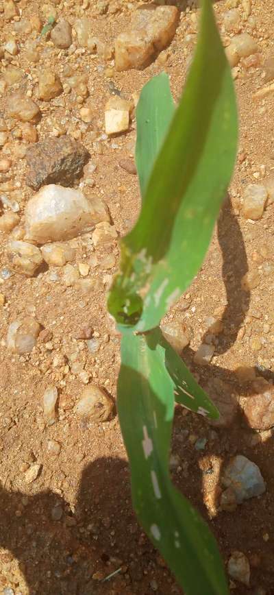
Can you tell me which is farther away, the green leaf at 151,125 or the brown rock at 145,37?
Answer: the brown rock
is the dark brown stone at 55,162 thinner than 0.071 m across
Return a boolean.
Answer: true
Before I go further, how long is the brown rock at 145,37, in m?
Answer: 0.052 m
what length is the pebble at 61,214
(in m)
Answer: 0.045 m
